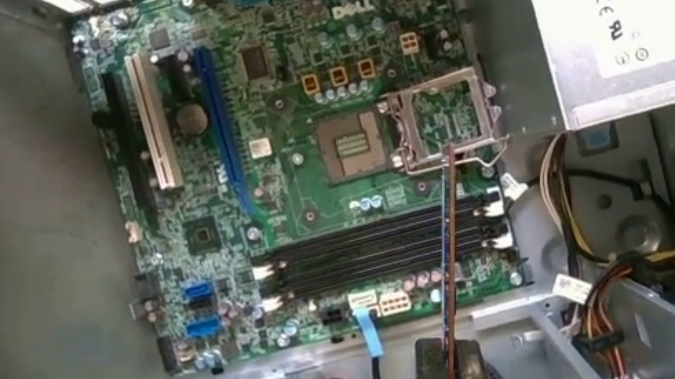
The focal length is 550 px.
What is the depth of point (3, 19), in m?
0.301
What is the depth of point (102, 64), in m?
0.352
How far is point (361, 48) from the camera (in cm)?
34.9
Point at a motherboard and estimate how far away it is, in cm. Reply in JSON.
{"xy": [278, 121], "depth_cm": 35.2}
